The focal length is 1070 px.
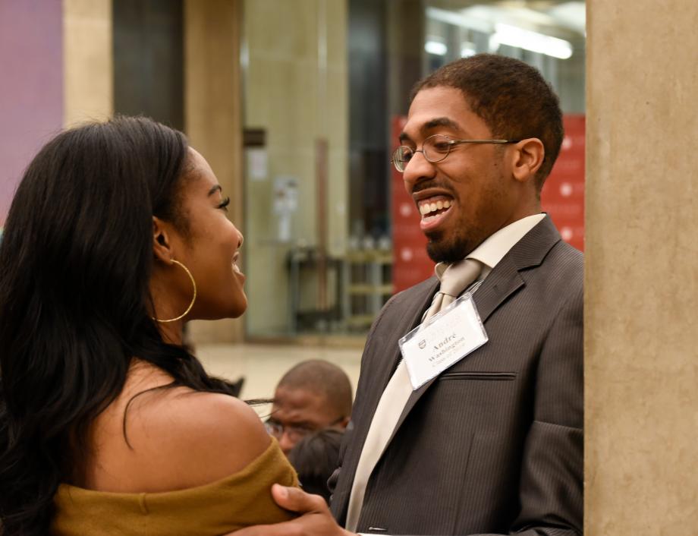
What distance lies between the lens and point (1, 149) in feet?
32.6

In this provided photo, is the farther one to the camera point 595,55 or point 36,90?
point 36,90

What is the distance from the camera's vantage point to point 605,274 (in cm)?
166

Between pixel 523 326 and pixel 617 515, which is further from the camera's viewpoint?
pixel 523 326

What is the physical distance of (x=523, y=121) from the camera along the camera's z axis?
2.32m

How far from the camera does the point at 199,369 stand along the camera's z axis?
72.9 inches

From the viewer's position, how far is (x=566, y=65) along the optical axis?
1177cm

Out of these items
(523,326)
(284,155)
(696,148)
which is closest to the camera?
(696,148)

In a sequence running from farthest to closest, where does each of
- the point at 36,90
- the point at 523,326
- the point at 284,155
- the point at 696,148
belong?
the point at 284,155 → the point at 36,90 → the point at 523,326 → the point at 696,148

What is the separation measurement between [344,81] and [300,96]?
654 mm

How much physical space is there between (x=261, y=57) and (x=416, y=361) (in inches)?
484

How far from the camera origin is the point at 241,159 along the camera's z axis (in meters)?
14.2

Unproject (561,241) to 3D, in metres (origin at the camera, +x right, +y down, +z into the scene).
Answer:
(0.45, -0.06, 2.27)

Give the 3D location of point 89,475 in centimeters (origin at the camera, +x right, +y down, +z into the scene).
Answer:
(-41, 33, 171)

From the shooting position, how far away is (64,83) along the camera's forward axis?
10781 mm

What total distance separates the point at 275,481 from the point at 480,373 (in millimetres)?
526

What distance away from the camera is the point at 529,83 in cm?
234

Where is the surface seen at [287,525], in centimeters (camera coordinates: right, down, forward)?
(-10, 41, 172)

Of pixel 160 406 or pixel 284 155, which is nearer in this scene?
pixel 160 406

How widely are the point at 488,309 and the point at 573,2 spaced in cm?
1056

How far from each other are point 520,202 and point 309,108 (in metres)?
11.6

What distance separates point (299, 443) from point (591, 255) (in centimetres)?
198

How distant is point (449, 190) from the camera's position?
2305 millimetres
